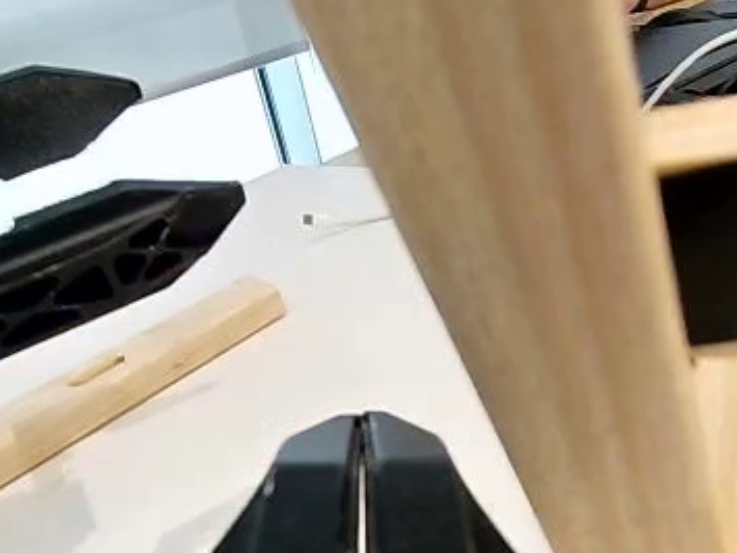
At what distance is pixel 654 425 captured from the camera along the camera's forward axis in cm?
7.0

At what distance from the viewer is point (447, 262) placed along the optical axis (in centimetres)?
6.5

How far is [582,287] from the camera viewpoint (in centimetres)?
6.4

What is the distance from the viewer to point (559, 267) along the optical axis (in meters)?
0.063

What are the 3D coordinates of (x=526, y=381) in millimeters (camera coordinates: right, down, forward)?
(18, 12, 70)

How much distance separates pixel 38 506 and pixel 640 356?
0.273 m

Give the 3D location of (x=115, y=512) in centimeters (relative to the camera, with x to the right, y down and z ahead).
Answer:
(-10.4, 9.6, 24.5)

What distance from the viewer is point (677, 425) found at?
7.0 centimetres

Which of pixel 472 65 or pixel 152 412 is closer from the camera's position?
pixel 472 65

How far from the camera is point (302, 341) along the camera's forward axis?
0.343 metres

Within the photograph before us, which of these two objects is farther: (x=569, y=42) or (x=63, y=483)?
(x=63, y=483)

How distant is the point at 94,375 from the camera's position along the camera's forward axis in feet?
1.044

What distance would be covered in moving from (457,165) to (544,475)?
0.041m

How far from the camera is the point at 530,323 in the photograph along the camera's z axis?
0.067m

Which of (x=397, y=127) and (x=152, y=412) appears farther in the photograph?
(x=152, y=412)

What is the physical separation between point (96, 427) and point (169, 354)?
0.051 metres

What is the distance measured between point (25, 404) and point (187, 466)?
9.7cm
